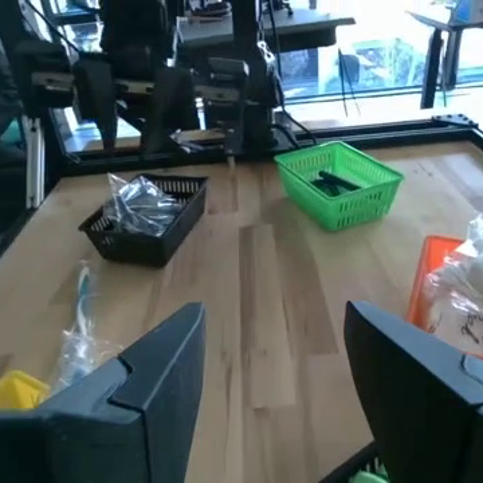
- remaining stroke from the fingertips to the yellow bin at (19, 391): 160mm
- the yellow bin at (19, 391) L/R of the jaws: left
- tool-frame up/down offset to the yellow bin at (19, 391): 159mm down
